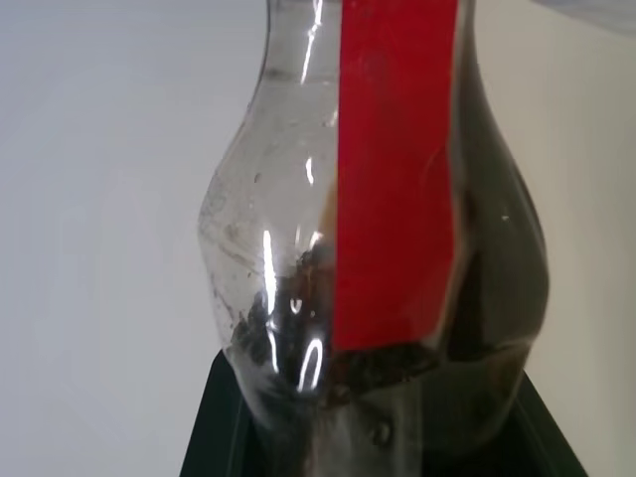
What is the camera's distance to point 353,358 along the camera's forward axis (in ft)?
0.208

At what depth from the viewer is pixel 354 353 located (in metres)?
0.064

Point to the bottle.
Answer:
(379, 228)

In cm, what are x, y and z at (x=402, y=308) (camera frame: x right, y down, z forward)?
(1.8, 1.4, 8.4)

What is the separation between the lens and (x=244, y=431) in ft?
0.208

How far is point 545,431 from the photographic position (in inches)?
2.54

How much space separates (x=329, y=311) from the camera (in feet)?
0.253

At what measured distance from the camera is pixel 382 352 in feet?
0.210

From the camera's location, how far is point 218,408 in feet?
0.217

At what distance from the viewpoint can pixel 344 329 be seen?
7.2 cm
